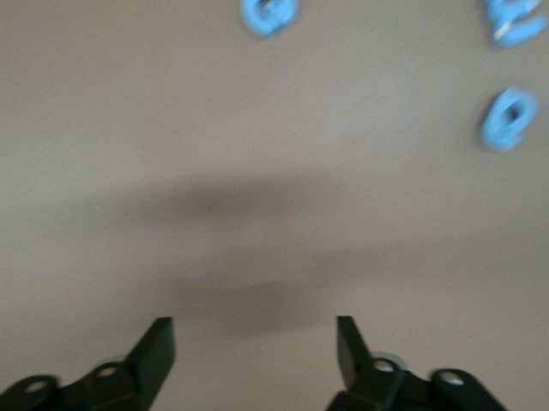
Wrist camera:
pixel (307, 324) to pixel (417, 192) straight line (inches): 4.8
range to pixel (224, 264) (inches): 9.4
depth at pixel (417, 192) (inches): 8.8
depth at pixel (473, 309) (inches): 9.2
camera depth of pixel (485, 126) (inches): 8.3
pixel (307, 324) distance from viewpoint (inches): 9.5
